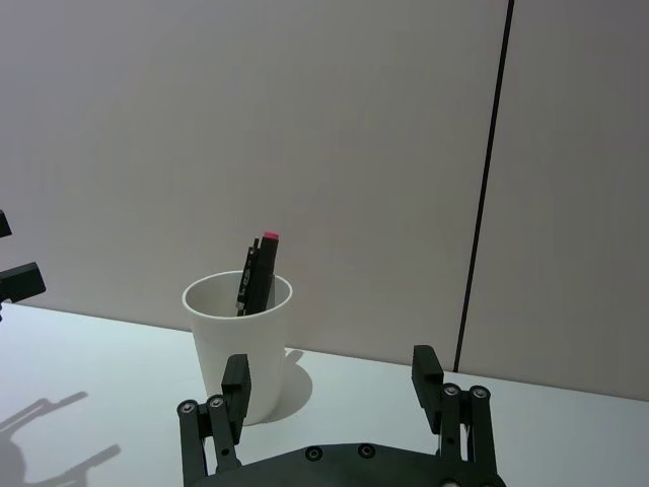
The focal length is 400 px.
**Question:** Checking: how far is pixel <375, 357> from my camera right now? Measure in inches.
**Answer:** 17 inches

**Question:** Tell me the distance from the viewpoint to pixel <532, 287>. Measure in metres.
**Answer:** 0.36 metres

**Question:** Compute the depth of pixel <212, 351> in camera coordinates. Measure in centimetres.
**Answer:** 30 centimetres

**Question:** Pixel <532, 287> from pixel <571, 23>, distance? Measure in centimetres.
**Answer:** 21 centimetres

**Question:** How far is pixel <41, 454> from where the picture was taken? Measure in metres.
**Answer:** 0.32 metres

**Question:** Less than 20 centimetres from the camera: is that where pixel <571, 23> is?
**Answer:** no

